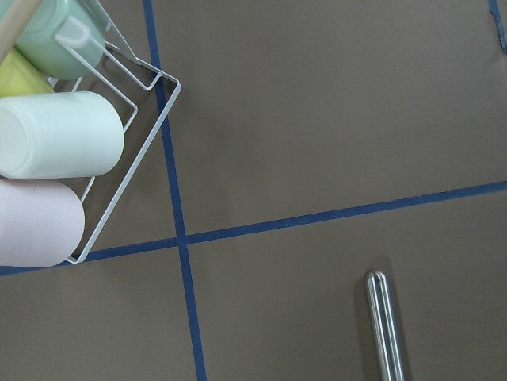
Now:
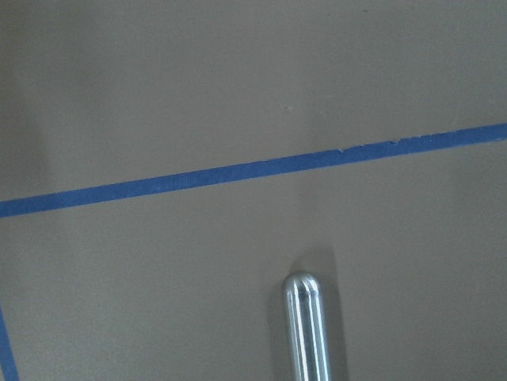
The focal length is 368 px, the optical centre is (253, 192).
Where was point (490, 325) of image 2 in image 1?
[486, 303]
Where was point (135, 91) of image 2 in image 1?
[278, 172]
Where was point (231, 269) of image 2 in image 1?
[332, 271]
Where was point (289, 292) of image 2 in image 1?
[369, 280]
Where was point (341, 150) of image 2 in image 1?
[390, 201]
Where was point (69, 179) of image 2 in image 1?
[241, 220]
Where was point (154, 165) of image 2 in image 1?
[288, 211]
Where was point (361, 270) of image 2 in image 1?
[407, 270]
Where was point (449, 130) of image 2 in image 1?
[447, 190]
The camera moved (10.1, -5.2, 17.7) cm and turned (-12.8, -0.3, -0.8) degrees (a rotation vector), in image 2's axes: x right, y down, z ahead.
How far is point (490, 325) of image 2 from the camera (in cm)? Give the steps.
Same point in image 1: (486, 303)
Lens distortion: small
With the camera's turn undone = (486, 303) rotated by (12.8, 0.3, 0.8) degrees = (478, 221)
Shift in y = 221 - 325 = -104 px
Pixels from centre = 221 - 192 = 29 px
Depth = (focal length * move down - pixels from centre * move ahead) / shift = (368 * (-5.2) - 29 * 17.7) / (-104) = (-1913.6 - 513.3) / (-104) = -2426.9 / (-104) = 23.3 cm
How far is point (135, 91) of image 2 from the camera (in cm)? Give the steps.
Same point in image 1: (278, 172)
Lens distortion: small
With the camera's turn undone = (278, 172) rotated by (12.8, 0.3, 0.8) degrees = (282, 87)
Shift in x = 282 - 135 = 147 px
Pixels from centre = 282 - 253 = 29 px
Depth = (focal length * move right - pixels from centre * move ahead) / shift = (368 * 10.1 - 29 * 17.7) / 147 = (3716.8 - 513.3) / 147 = 3203.5 / 147 = 21.8 cm
